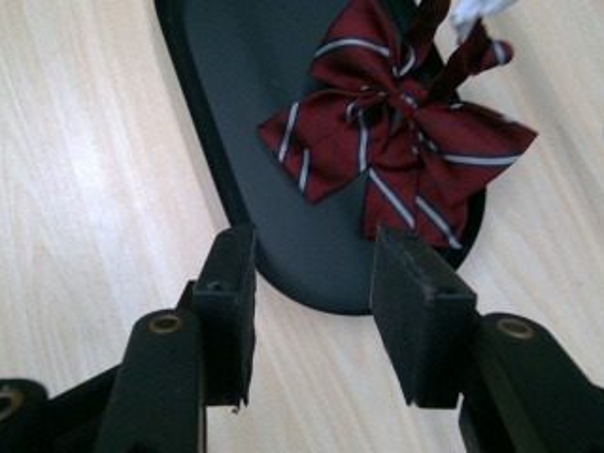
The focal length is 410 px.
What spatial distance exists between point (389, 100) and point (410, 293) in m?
0.182

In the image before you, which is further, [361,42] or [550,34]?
[550,34]

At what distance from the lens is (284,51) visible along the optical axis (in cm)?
27.9

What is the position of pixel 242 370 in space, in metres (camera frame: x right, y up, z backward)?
(-0.011, -0.027, -0.077)

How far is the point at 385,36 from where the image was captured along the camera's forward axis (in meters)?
0.235

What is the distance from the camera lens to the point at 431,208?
255 millimetres

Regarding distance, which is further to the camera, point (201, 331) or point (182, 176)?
point (182, 176)

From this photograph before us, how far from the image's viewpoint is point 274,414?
251 millimetres

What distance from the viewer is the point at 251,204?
265mm

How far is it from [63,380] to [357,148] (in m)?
0.237

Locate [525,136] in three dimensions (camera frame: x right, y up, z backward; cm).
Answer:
(11.4, 4.6, -21.6)

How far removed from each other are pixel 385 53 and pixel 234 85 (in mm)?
101

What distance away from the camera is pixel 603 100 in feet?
0.948

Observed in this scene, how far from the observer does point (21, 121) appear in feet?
0.876

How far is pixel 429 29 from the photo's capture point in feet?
0.766

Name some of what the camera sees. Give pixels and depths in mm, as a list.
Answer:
- bow [395,150]: 255 mm

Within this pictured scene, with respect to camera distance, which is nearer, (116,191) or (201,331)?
(201,331)

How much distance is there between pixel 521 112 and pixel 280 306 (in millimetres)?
208
